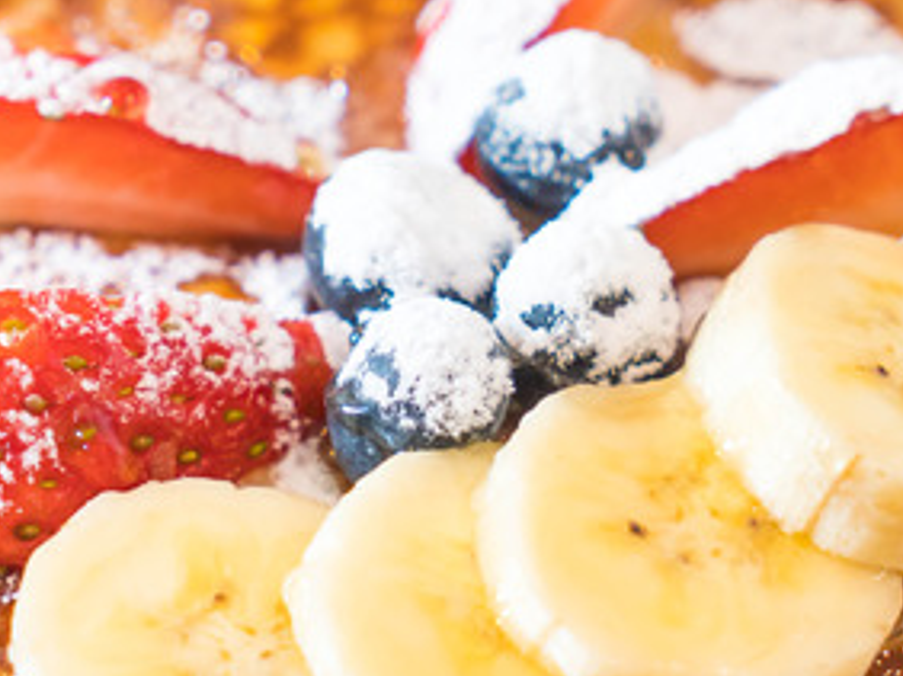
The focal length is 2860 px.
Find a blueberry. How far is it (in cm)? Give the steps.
Pixel: (405, 235)
Edge pixels: (302, 238), (517, 232)
Apparent size = sqrt((517 - 302)^2 + (238 - 232)^2) = 215 px
Actual size ≈ 1.6 cm
Depth = focal length * actual size / apparent size = 2860 * 1.6 / 215 = 21.3 cm
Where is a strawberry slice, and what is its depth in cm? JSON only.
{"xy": [62, 411], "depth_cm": 21.1}
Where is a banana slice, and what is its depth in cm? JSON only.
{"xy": [667, 568], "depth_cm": 20.3}
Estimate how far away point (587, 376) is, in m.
0.21
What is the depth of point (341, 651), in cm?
19.6
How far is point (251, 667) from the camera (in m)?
0.20
